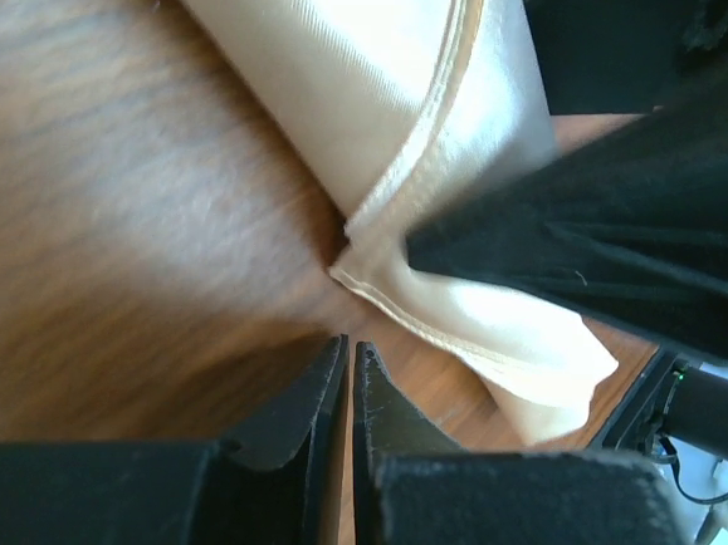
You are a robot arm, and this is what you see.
**Please report the distance between the lens and the point at x=707, y=215.
[a] 0.182 m [b] 0.087 m [c] 0.020 m [d] 0.042 m**
b

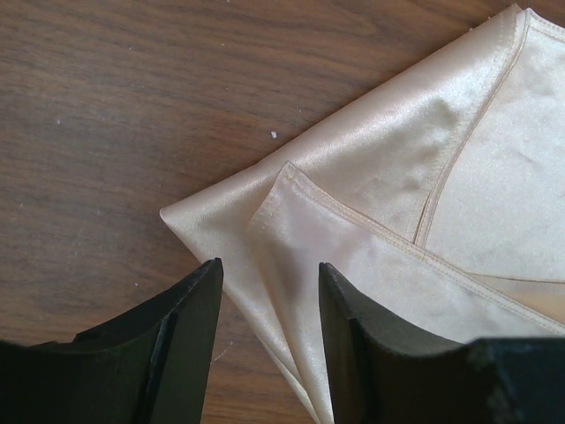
**Please report the distance between the lens and the point at x=142, y=168.
[a] 0.102 m [b] 0.184 m**
b

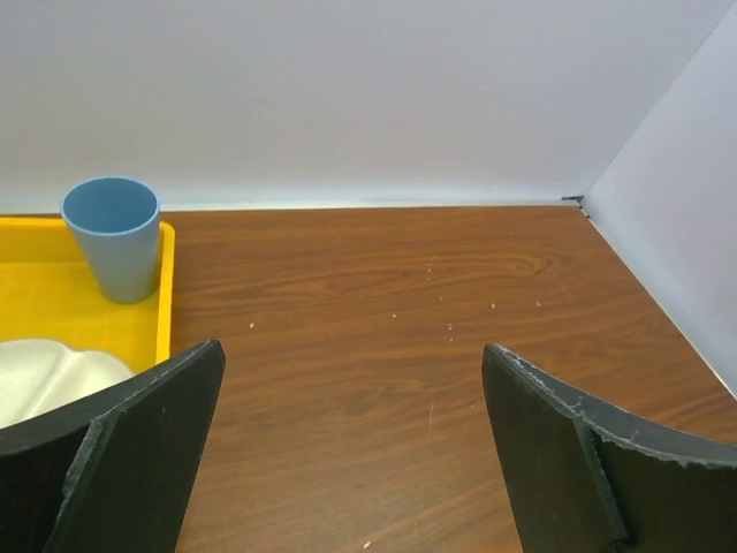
**Please report the distance between the lens and the point at x=150, y=144.
[a] 0.121 m [b] 0.594 m [c] 0.349 m [d] 0.205 m**
b

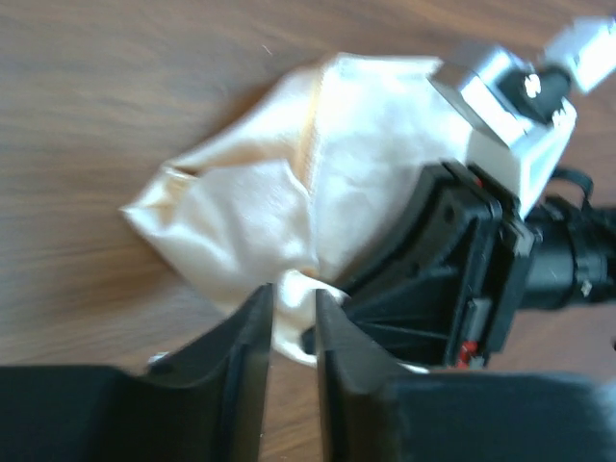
**Please report the distance between the lens and the point at x=218, y=23.
[a] 0.333 m [b] 0.178 m [c] 0.626 m**
b

